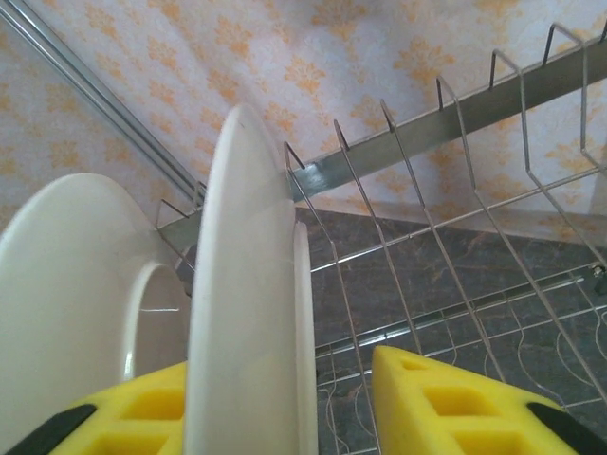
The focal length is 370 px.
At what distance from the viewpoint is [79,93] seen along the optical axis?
643 mm

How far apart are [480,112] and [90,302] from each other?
0.714ft

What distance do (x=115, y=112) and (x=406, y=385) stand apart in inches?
29.64

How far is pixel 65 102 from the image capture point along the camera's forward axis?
63.0cm

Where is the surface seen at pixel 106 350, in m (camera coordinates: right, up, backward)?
(-0.060, -0.038, -0.110)

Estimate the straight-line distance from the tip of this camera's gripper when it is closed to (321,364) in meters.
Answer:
0.43

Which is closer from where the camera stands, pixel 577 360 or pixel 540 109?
pixel 540 109

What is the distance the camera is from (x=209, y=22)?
0.43m

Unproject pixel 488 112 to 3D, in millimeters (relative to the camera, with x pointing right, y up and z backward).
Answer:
(107, 66, -217)

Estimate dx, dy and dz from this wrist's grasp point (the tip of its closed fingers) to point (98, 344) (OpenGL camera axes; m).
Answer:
(-0.061, 0.000, -0.014)

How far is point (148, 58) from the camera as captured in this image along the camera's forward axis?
21.15 inches

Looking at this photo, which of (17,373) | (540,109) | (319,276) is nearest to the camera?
(17,373)

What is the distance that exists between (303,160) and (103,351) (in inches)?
19.97

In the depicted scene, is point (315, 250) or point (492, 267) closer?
point (492, 267)

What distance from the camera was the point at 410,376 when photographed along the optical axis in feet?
0.24

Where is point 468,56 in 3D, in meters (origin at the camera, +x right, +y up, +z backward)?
(0.147, 0.154, -0.337)

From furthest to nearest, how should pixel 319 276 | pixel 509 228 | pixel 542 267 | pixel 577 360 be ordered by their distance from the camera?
pixel 319 276, pixel 509 228, pixel 542 267, pixel 577 360

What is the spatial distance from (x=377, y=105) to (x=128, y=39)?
0.37 m

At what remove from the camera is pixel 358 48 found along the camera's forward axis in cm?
37.9

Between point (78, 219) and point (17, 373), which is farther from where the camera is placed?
point (78, 219)

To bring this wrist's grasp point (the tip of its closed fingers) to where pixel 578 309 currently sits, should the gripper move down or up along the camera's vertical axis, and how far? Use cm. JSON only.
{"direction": "down", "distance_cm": 5.8}

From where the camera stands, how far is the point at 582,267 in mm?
417

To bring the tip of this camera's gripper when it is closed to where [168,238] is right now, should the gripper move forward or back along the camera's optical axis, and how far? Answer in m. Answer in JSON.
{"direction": "forward", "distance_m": 0.159}

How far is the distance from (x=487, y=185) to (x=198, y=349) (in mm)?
483

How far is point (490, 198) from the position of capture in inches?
18.97

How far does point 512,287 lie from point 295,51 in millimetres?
372

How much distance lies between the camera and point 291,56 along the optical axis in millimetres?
425
